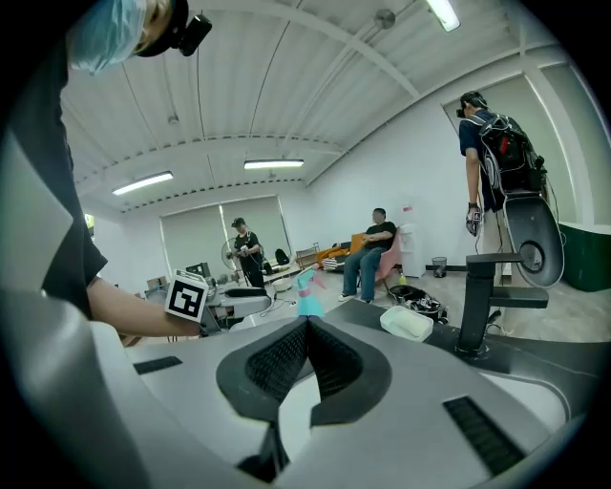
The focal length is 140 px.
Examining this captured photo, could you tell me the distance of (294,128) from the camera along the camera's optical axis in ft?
6.514

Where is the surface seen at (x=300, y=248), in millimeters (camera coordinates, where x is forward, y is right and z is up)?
(4634, -247, -147)

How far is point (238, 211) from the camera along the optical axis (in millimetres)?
3845

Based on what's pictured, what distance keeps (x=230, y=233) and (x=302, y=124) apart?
3199mm

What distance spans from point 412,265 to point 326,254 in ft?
6.898

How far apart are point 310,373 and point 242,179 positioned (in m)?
4.148

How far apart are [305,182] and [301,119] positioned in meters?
2.814

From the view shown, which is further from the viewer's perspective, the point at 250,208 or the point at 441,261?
the point at 250,208

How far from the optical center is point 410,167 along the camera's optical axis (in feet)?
6.450

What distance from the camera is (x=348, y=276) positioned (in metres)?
1.966

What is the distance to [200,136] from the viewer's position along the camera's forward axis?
5.116ft

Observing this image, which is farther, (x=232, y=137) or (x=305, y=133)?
(x=305, y=133)

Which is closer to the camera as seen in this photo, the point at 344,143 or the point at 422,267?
the point at 422,267

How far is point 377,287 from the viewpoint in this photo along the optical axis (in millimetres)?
2060

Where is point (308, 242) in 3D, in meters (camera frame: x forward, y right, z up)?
(4.753, 0.032, 0.072)

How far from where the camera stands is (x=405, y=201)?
199.8cm

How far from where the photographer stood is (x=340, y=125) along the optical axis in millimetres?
2235

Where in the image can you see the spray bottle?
(307,297)
